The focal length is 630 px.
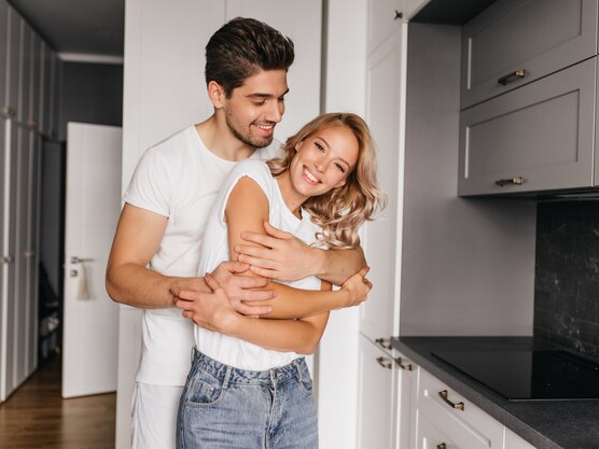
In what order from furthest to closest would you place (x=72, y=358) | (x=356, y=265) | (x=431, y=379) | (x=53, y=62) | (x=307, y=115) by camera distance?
(x=53, y=62) → (x=72, y=358) → (x=307, y=115) → (x=431, y=379) → (x=356, y=265)

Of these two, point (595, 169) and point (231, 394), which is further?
point (595, 169)

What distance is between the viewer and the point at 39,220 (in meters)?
5.34

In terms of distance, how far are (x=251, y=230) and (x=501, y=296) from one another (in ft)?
5.10

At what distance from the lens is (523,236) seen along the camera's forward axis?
2596 mm

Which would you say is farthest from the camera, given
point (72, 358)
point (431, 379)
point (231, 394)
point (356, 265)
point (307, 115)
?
point (72, 358)

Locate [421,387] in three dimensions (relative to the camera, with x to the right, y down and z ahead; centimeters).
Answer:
(42, 56, 220)

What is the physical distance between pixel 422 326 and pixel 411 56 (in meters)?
1.08

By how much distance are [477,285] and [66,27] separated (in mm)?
4203

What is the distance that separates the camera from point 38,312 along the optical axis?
5.48m

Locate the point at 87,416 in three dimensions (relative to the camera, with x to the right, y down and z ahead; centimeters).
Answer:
(-144, 131, 433)

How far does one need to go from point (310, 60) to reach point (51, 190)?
3.93 m

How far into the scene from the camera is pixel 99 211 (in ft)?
15.7

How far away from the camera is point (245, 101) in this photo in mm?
1619

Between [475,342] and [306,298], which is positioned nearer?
[306,298]

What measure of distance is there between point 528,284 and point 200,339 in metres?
1.66

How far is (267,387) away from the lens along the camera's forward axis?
55.0 inches

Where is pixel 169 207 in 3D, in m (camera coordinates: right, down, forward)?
(-0.34, -0.05, 1.68)

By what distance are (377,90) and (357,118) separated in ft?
4.20

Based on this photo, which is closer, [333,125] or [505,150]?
[333,125]

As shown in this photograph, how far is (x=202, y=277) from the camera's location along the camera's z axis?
1416mm

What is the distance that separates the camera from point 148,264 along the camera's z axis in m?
1.81

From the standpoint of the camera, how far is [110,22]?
199 inches
